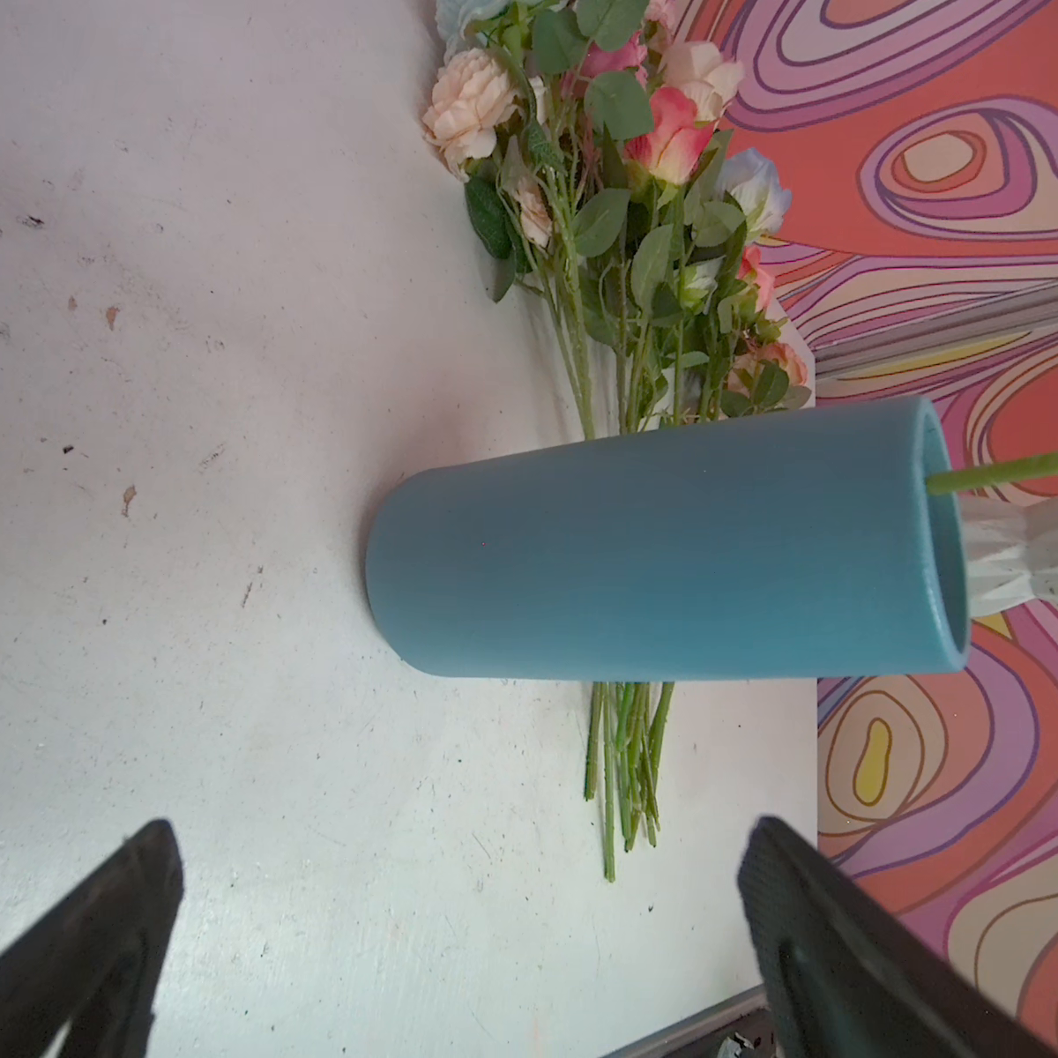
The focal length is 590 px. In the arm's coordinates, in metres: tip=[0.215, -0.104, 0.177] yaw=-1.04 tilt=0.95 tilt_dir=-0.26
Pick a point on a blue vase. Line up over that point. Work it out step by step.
Blue vase: at (741, 548)
Going straight down, the gripper lands at: (131, 721)
Error right in the image ≈ 0.099 m
Error up in the image ≈ 0.052 m
Image right, in the arm's axes = (cos(yaw), sin(yaw)) = (cos(-1.04), sin(-1.04)) = (0.506, -0.862)
Image up, in the arm's axes = (-sin(yaw), cos(yaw)) = (0.862, 0.506)
Move = error right · image right + error up · image up = 0.099 · (0.506, -0.862) + 0.052 · (0.862, 0.506) = (0.095, -0.059) m
New position = tip + move = (0.215, -0.104) + (0.095, -0.059) = (0.310, -0.163) m
Distance to move = √(0.095² + (-0.059)²) = 0.112 m
Already lined up (within 0.02 m)? 0.112 ≥ 0.02, so no
